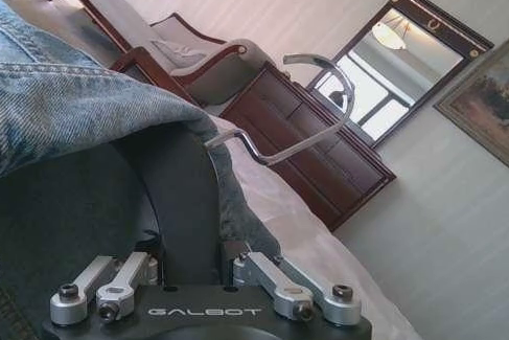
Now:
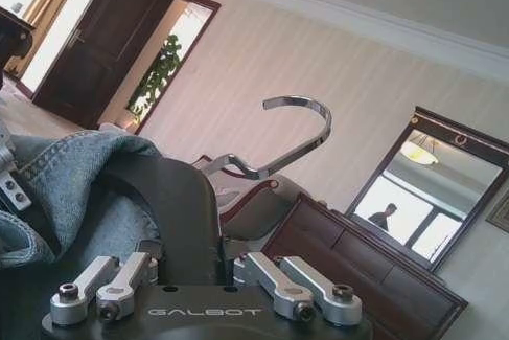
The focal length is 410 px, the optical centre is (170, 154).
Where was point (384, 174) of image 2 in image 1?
[350, 54]
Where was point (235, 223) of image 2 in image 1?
[197, 86]
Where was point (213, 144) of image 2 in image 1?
[185, 3]
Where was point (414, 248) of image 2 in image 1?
[363, 127]
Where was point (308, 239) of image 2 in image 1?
[267, 108]
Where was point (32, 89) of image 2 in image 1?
out of view
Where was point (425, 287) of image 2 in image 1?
[364, 161]
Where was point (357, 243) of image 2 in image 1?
[313, 116]
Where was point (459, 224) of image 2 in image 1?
[407, 109]
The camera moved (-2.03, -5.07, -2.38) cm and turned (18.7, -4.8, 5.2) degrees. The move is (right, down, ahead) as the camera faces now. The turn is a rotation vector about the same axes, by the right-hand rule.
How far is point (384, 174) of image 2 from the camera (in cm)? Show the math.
Same point in image 1: (350, 54)
Lens distortion: small
With the camera's turn undone = (350, 54) rotated by (-18.7, 4.8, -5.2) degrees = (382, 171)
Parallax in y = 171 - 174 = -3 px, too small to triangulate
Depth ≈ 312.6 cm
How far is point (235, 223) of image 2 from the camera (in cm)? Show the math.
Same point in image 1: (197, 86)
Lens distortion: small
With the camera's turn undone = (197, 86) rotated by (-18.7, 4.8, -5.2) degrees = (232, 217)
Parallax in y = 217 - 223 = -6 px, too small to triangulate
Depth ≈ 306.7 cm
